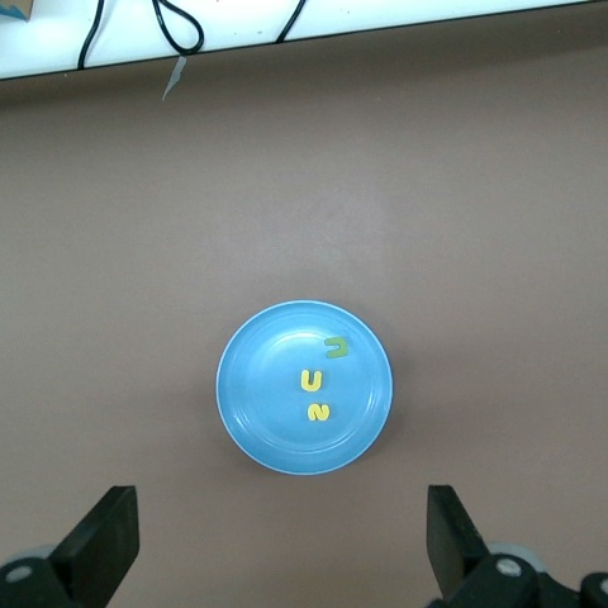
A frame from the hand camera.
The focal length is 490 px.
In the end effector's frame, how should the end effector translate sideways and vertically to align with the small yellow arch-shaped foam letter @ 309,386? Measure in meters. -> 0.003m to the right, 0.062m down
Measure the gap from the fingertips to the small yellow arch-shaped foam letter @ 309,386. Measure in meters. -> Roughly 0.401m
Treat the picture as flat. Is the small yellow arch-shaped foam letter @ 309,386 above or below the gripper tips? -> Above
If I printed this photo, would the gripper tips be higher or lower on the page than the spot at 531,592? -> Higher
